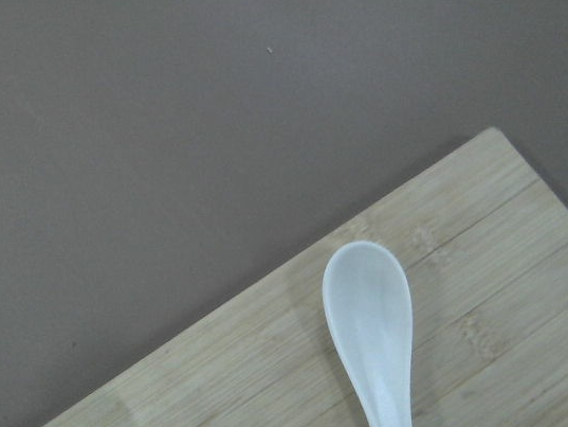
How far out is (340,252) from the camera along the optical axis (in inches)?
8.24

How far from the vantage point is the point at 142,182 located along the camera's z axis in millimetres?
253

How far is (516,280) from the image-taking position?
0.225 meters

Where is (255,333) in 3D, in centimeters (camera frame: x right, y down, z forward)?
(-1.3, 5.4, 22.1)

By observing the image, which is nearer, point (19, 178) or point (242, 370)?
point (242, 370)

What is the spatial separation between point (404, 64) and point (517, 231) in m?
0.104

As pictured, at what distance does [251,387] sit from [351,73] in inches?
6.56

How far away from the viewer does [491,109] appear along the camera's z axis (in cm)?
25.9

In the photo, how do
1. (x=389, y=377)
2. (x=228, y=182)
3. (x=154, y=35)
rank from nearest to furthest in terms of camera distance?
(x=389, y=377)
(x=228, y=182)
(x=154, y=35)

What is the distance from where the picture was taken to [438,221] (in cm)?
23.1

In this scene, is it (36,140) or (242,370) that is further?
(36,140)

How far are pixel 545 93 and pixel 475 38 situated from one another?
46 mm

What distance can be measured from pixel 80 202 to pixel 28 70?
84 millimetres

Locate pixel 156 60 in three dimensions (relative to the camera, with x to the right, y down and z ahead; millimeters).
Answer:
(-70, -83, 269)

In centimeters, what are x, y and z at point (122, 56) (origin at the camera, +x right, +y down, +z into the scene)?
(-8.9, -8.6, 27.0)

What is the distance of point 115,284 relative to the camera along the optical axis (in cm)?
24.0

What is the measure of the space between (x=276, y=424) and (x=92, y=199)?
14.3 centimetres

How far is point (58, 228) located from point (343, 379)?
0.159 meters

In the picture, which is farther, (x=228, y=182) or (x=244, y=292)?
(x=228, y=182)

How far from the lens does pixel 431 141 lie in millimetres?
255

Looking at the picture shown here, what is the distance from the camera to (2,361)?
0.232 meters

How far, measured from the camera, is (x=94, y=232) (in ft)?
0.810

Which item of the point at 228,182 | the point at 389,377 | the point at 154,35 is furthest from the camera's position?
the point at 154,35
